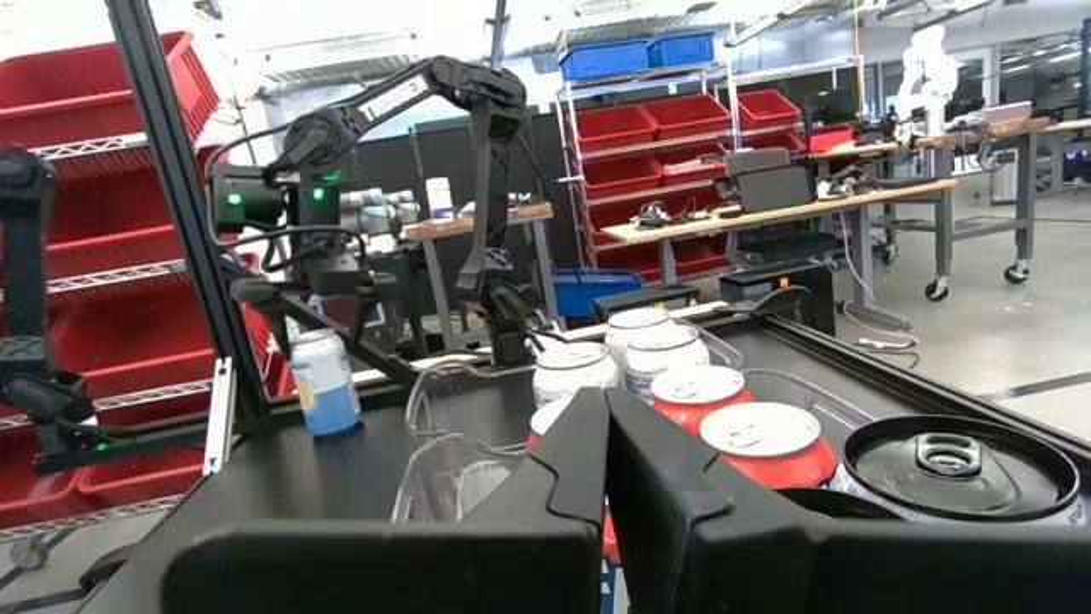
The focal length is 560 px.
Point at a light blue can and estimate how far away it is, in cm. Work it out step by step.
Position in the image: (319, 357)
Edge pixels: (310, 330), (336, 431)
Span in pixels = sqrt((336 - 310)^2 + (431 - 330)^2) = 104 px
Real span: about 13.0 cm
Distance from the camera = focal length * real span / span in pixels = 560 * 13.0 / 104 = 70.0 cm
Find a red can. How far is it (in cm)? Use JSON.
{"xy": [767, 434], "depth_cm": 25.5}
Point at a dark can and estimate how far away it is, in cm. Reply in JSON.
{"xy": [948, 469], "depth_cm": 15.5}
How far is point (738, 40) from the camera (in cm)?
411.1
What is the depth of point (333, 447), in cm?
65.5
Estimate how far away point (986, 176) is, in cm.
455.0
